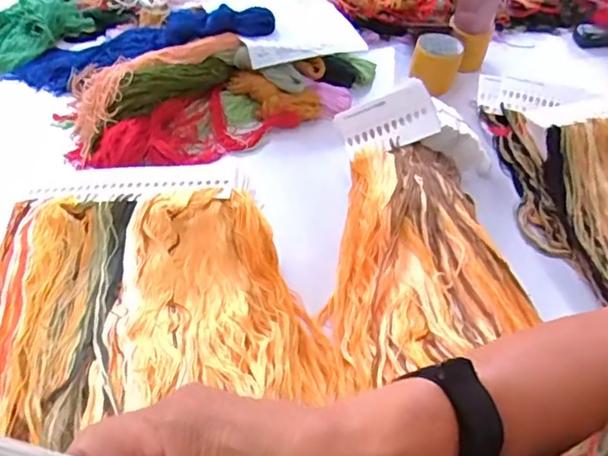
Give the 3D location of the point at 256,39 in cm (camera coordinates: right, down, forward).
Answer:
(-7.9, -31.3, 90.9)

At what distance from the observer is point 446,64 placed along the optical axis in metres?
1.01

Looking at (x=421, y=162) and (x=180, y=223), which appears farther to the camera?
(x=421, y=162)

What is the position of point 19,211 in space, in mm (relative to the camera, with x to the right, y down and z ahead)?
(-341, -20, 651)

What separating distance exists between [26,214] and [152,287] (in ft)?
0.61

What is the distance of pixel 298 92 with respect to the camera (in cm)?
92.7

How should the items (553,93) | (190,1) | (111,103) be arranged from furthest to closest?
(190,1) > (553,93) > (111,103)

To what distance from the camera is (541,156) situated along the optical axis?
87.7cm

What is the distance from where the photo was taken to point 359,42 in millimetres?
958

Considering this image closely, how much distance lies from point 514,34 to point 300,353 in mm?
921

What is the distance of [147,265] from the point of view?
612 mm

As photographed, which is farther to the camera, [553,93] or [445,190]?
[553,93]

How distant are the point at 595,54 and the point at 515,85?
15.51 inches

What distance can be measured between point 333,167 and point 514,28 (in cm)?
62.1

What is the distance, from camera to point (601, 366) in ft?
0.98

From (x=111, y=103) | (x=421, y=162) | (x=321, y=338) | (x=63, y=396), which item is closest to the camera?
(x=63, y=396)

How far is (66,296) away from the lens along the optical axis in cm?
58.1

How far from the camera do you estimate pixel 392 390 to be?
277 mm

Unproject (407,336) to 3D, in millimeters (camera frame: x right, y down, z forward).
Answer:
(117, 123, 625)

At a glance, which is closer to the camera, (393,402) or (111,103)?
(393,402)

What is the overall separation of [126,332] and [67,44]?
74.2 cm

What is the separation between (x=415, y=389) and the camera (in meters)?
0.27

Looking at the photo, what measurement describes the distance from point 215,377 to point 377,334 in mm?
203
